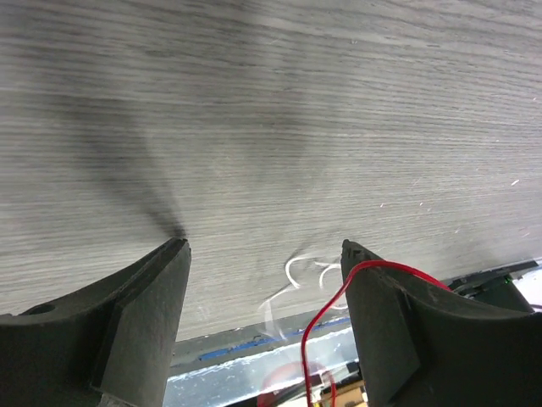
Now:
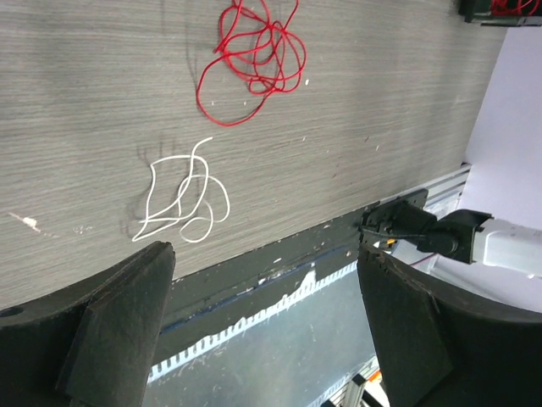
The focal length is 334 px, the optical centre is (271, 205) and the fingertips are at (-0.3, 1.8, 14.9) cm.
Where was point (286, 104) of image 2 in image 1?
[468, 203]
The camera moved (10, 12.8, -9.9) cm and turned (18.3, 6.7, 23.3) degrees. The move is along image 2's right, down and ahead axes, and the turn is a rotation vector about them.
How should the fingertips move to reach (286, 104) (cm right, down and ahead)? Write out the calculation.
In image 1: (468, 203)
Lens distortion: small
Corrected for the turn = (468, 203) rotated by (-18.3, -6.7, -23.3) degrees = (426, 238)
Disparity in x = 426 − 286 = 140 px
Pixels from centre = 426 − 271 = 155 px
Depth = (focal length × move right − pixels from centre × move ahead) ÷ disparity = (334 × 10 − 155 × (-9.9)) ÷ 140 = (3340 − (-1534.5)) ÷ 140 = 4874.5 ÷ 140 = 34.8 cm
Right of the camera = (x − centre x) × depth ÷ focal length = (286 − 271) × 34.8 ÷ 334 = 1.6 cm
Down from the camera = (y − centre y) × depth ÷ focal length = (104 − 205) × 34.8 ÷ 334 = -10.5 cm
From the fingertips = (right, down, depth) − fingertips = (1.6, -10.5, 34.8) − (-0.3, 1.8, 14.9) = (1.9, -12.3, 19.9) cm
Between the fingers? no
